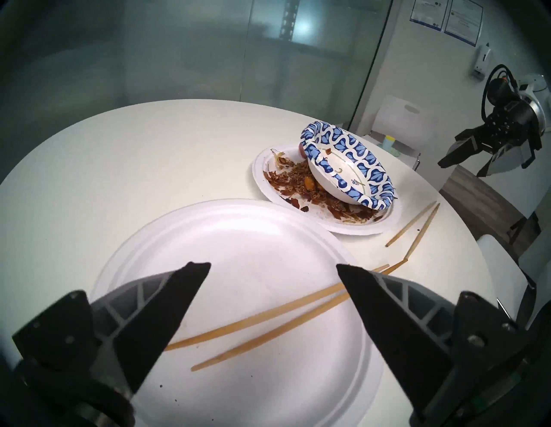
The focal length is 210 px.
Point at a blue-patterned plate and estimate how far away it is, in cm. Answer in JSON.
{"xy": [347, 169], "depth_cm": 38.7}
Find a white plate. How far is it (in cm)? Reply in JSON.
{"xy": [316, 375], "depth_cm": 15.3}
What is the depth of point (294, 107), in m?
1.195
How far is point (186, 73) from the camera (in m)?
0.673
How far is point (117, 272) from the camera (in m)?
0.169
